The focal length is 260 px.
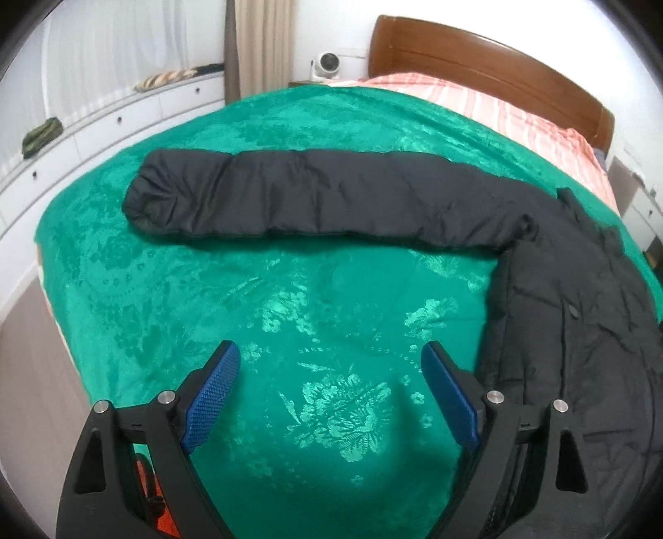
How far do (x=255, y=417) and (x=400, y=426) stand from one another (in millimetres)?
86

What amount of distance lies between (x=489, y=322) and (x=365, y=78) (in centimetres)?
200.8

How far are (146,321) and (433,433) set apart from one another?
0.21 meters

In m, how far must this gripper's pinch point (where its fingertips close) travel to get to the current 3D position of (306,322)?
0.04

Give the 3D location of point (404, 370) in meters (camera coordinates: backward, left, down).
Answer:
(-0.154, -0.049, 0.062)

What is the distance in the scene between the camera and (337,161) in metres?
0.26

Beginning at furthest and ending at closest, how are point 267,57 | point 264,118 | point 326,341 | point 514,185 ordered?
point 267,57 → point 264,118 → point 514,185 → point 326,341

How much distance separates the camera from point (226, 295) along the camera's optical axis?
0.18 meters

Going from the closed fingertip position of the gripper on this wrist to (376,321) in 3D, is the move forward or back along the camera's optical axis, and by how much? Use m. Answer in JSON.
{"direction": "forward", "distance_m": 0.043}

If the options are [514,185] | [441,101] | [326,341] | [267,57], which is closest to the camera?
[326,341]

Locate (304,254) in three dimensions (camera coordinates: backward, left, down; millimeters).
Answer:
(-205, 20, -16)

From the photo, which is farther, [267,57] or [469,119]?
[267,57]

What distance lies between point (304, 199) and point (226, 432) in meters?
0.19

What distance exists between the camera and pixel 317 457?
0.12 metres

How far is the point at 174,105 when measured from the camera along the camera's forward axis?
3.806ft

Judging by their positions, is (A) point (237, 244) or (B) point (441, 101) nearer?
(A) point (237, 244)

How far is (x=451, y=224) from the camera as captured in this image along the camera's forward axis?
0.21 m

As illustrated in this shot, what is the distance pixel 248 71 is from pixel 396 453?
2110mm

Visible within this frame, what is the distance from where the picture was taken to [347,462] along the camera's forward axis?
0.12 m

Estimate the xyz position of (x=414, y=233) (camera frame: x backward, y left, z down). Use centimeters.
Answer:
(-20.7, -7.1, -3.4)

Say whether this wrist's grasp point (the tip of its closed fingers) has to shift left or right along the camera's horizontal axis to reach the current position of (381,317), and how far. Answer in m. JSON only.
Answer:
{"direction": "right", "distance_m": 0.036}

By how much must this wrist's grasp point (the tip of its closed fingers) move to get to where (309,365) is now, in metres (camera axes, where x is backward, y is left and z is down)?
(-0.023, 0.012, 0.022)

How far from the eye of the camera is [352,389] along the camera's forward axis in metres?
0.15

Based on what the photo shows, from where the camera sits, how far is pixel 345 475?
0.11 m

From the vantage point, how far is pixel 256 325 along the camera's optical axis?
167 mm

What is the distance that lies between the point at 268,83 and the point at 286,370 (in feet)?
7.11

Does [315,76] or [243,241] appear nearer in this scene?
[243,241]
